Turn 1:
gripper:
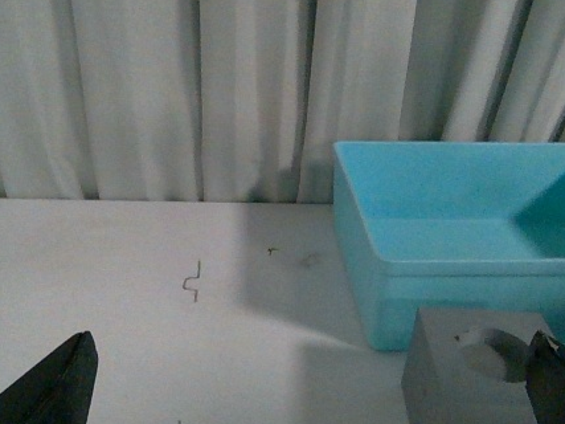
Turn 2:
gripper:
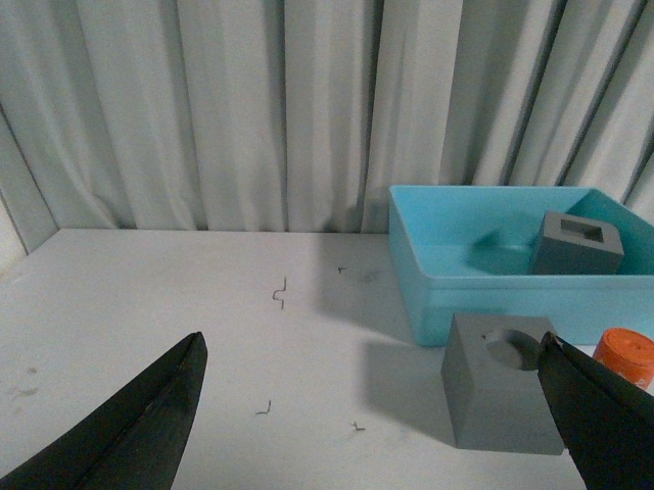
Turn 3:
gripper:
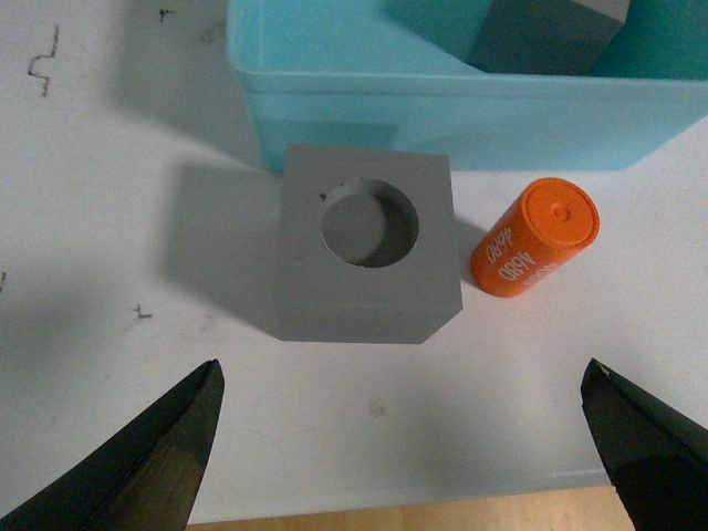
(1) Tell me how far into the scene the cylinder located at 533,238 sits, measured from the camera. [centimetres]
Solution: It's about 23.2 cm away.
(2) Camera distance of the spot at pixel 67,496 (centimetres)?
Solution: The depth is 6.2 cm.
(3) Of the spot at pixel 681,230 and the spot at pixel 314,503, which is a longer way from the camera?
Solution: The spot at pixel 681,230 is the farther one.
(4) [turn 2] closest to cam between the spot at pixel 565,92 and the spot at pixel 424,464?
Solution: The nearer one is the spot at pixel 424,464.
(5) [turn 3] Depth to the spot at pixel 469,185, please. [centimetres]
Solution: Estimated at 32.7 cm.
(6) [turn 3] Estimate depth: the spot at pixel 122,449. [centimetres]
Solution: Maybe 7.0 cm.
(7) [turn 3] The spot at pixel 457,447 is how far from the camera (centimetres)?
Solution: About 26.1 cm.
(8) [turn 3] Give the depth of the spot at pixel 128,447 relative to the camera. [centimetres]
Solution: Estimated at 7.1 cm.
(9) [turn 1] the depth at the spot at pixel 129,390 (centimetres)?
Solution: About 41.1 cm.
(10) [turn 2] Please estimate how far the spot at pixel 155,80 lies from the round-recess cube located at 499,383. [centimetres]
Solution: Estimated: 54.3 cm.
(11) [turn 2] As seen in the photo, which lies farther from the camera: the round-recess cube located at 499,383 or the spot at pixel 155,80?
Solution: That would be the spot at pixel 155,80.
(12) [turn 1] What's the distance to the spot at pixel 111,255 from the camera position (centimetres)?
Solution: 56.4 cm or so.
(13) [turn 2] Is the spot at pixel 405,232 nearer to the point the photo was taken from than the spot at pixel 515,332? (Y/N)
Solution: N.
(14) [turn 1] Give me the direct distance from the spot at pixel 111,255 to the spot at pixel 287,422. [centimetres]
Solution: It's about 27.8 cm.
